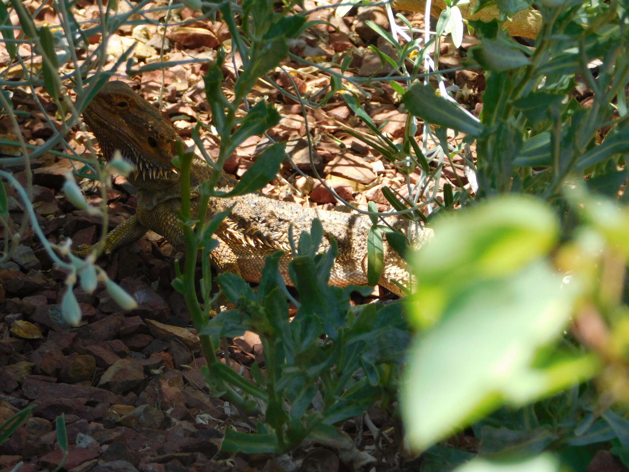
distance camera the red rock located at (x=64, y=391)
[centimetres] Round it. 55
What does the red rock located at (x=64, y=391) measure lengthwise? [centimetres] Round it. 6
